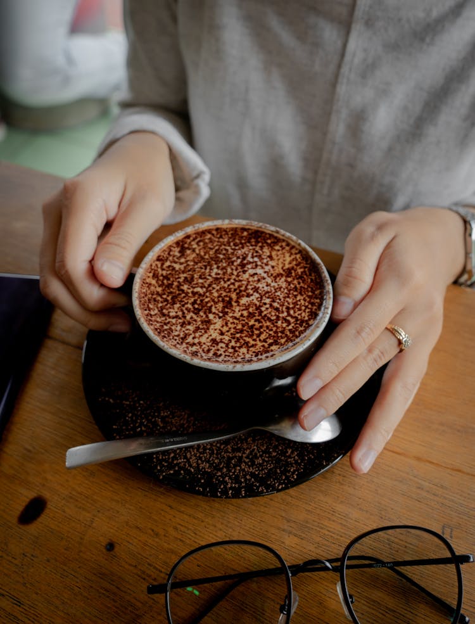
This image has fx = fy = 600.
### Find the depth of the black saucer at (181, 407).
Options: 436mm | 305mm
305mm

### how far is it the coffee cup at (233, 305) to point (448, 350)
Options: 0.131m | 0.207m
0.131m

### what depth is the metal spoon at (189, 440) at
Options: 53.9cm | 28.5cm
28.5cm

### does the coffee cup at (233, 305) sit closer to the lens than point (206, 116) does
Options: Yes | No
Yes

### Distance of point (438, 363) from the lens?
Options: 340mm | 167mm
340mm

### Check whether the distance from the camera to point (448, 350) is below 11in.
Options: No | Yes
No

